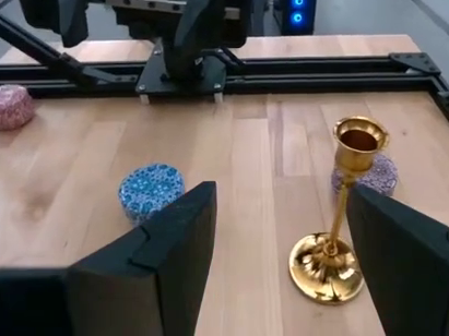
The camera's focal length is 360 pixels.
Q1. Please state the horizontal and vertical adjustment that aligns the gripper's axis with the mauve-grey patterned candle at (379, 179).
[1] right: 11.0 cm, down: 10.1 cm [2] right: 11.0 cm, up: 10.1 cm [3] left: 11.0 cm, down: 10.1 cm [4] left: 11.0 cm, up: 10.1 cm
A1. [1]

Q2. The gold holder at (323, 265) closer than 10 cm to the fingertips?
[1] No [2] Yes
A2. [1]

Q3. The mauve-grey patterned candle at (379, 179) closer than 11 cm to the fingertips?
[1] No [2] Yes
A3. [1]

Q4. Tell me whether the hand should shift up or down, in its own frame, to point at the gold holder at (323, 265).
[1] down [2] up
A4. [1]

